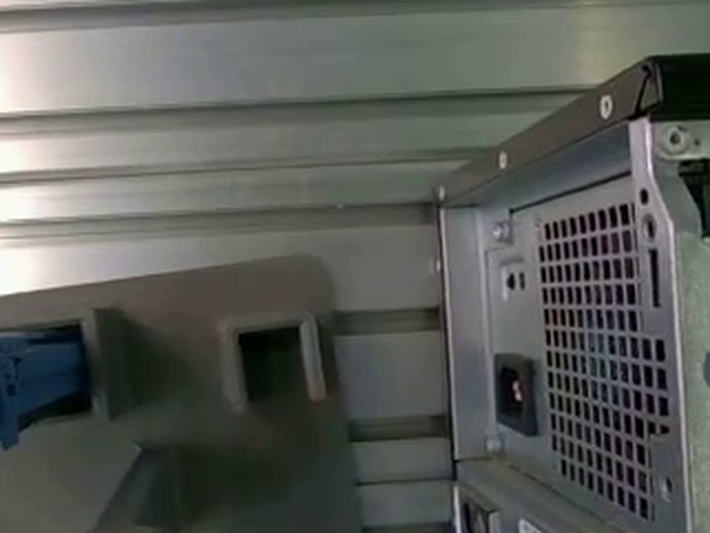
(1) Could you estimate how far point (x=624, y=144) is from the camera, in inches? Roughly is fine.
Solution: 7
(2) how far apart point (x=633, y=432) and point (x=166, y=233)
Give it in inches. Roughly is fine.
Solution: 7
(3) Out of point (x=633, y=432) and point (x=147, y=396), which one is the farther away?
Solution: point (x=147, y=396)
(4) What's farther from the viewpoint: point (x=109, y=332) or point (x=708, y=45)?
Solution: point (x=708, y=45)
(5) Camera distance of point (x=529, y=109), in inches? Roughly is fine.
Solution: 13
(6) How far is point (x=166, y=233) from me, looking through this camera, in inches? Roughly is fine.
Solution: 13
